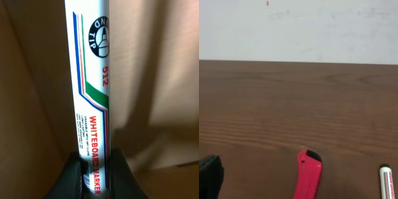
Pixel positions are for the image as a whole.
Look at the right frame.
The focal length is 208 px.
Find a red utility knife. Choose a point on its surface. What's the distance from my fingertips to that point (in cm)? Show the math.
Where the fingertips would meet: at (314, 167), depth ≈ 9.5 cm
Red utility knife: at (307, 183), depth ≈ 26.7 cm
Forward = object depth - fingertip depth = 26.7 - 9.5 = 17.2 cm
Right of the fingertips ≈ -1.1 cm
Down from the fingertips ≈ 8.2 cm
Distance = sqrt(forward^2 + right^2 + down^2) = sqrt(17.2^2 + (-1.1)^2 + 8.2^2) = 19.1 cm
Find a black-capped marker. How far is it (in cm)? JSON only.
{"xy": [386, 186], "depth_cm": 25.8}
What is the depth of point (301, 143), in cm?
34.2
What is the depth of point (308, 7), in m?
0.537
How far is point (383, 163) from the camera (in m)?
0.304
